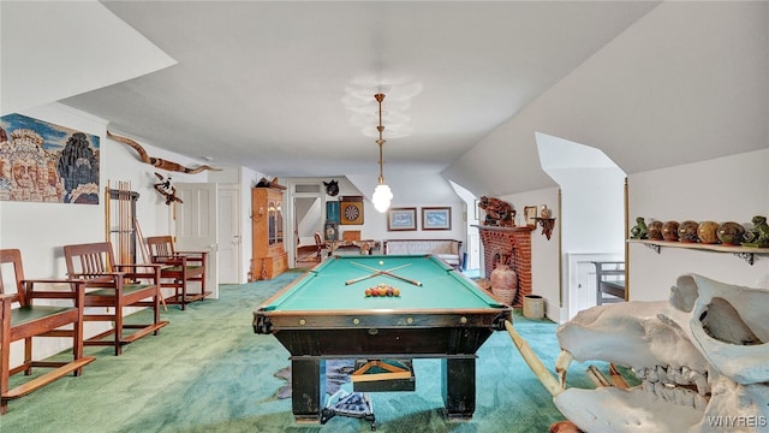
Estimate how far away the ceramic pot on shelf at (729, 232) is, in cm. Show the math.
Edges: (717, 232), (744, 232)
Actual size ≈ 15.5 cm
Size in pixels = 744 − 717 = 27 px
Focal length ≈ 340 px
Depth = focal length × actual size ÷ size in pixels = 340 × 15.5 ÷ 27 = 195.2 cm
